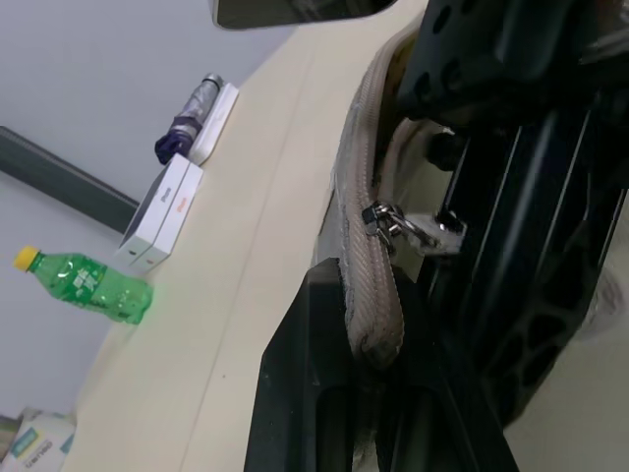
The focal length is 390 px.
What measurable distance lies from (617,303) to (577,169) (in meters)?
0.08

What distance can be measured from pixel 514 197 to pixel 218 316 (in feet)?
0.98

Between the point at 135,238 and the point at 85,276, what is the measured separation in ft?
0.28

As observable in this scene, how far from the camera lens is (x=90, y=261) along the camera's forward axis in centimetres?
46.7

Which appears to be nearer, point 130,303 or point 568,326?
point 568,326

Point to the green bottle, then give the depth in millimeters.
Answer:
(83, 285), 448 millimeters

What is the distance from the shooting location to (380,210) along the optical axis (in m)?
0.07

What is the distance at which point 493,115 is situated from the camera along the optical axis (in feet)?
0.24

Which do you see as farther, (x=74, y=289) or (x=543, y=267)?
(x=74, y=289)

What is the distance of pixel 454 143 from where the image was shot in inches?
3.40

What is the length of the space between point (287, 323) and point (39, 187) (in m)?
0.93

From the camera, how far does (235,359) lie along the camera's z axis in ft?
0.92

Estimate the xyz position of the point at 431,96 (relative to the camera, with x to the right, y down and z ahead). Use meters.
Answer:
(0.024, -0.028, 0.077)

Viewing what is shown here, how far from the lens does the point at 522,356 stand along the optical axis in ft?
0.24

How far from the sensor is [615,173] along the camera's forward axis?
71mm

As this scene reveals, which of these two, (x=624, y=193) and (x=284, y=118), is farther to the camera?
(x=284, y=118)

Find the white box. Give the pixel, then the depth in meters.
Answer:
(162, 217), 0.546 meters

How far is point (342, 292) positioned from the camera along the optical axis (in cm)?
7.0

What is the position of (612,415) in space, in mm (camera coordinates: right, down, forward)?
(84, 50, 108)
